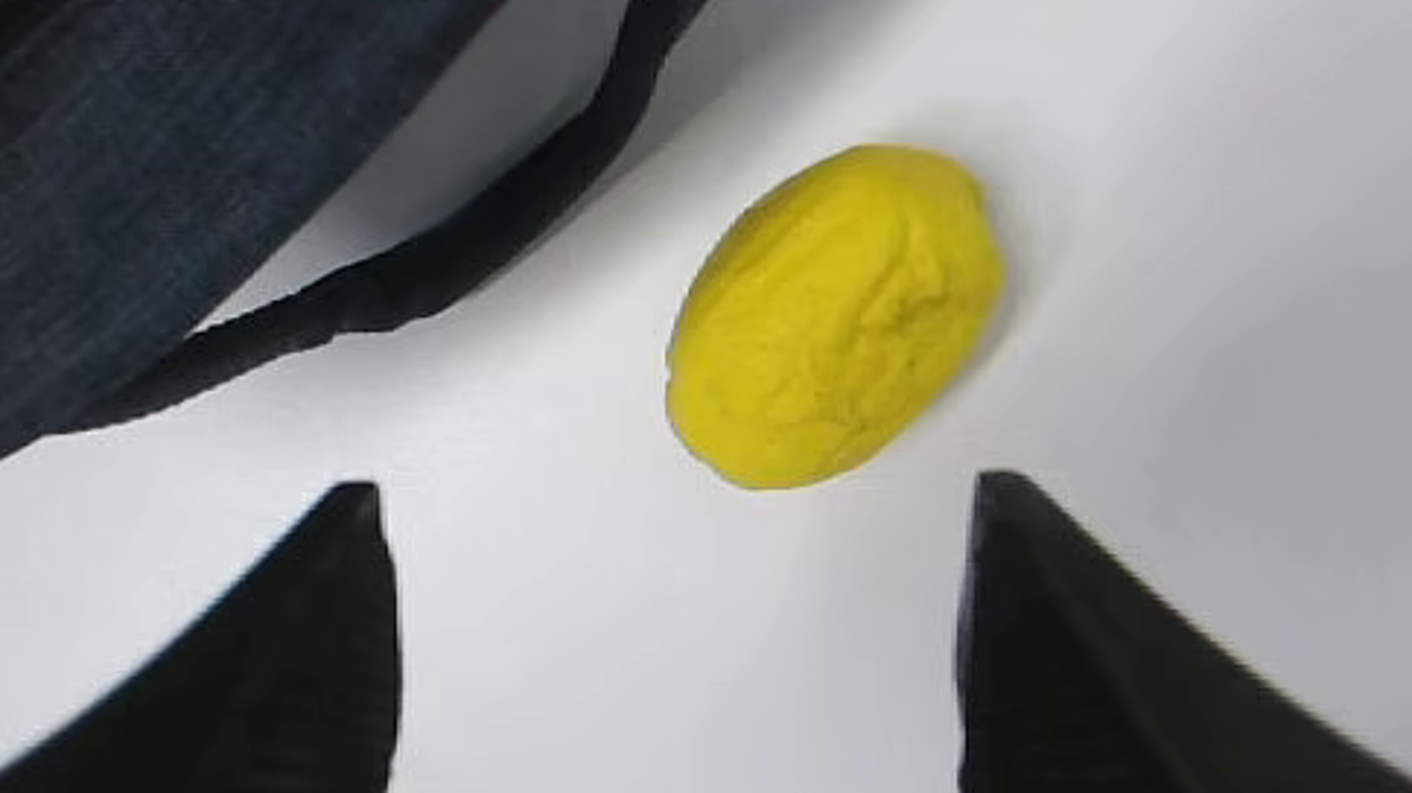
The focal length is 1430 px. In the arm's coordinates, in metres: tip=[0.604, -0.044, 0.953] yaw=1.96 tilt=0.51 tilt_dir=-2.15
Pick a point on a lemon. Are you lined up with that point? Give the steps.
Lemon: pixel (838, 319)
Going straight down, the gripper lands at: (874, 419)
Error right in the image ≈ -0.005 m
Error up in the image ≈ 0.017 m
Image right, in the arm's axes = (cos(yaw), sin(yaw)) = (cos(1.96), sin(1.96)) = (-0.379, 0.925)
Image up, in the arm's axes = (-sin(yaw), cos(yaw)) = (-0.925, -0.379)
Move = error right · image right + error up · image up = -0.005 · (-0.379, 0.925) + 0.017 · (-0.925, -0.379) = (-0.014, -0.011) m
Target = tip + move = (0.604, -0.044) + (-0.014, -0.011) = (0.590, -0.055) m
Distance to move = √((-0.014)² + (-0.011)²) = 0.018 m
Lined up (within 0.02 m)? 0.018 < 0.02, so yes
